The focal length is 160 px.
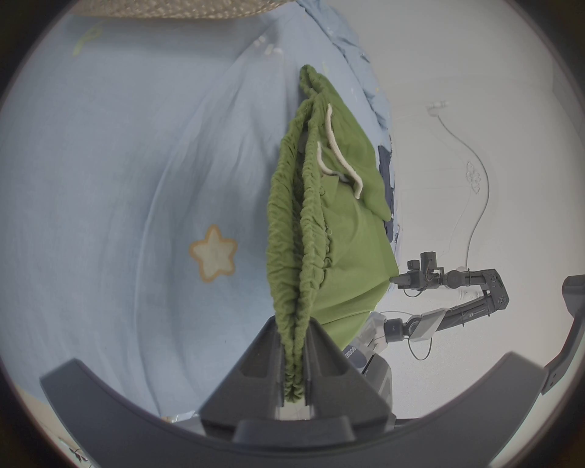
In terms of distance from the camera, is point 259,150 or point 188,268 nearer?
point 188,268

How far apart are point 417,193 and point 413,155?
30.5cm

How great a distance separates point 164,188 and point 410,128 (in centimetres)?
151.7

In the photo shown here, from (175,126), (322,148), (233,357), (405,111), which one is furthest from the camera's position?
(405,111)

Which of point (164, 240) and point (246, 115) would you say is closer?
point (164, 240)

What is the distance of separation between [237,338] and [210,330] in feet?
0.082

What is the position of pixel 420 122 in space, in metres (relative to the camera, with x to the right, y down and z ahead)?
(0.988, -0.863, 0.846)

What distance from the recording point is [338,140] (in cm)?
19.3

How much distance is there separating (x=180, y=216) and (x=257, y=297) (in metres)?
0.086

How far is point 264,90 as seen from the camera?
0.127 metres

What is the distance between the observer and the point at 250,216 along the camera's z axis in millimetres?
123

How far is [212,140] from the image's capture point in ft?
0.316

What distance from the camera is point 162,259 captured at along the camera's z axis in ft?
0.248

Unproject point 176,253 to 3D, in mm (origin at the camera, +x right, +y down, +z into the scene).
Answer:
(-70, 12, 82)

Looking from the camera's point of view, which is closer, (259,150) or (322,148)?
(259,150)

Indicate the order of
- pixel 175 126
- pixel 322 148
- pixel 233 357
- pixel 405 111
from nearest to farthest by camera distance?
1. pixel 175 126
2. pixel 233 357
3. pixel 322 148
4. pixel 405 111

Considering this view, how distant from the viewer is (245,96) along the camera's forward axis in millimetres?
112

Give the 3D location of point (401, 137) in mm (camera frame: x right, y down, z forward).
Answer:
(839, -749, 953)

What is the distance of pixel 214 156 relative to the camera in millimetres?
99

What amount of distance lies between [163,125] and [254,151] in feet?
0.241

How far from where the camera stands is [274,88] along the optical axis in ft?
0.448

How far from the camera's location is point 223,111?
0.100 meters

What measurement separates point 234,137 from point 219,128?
0.56 inches
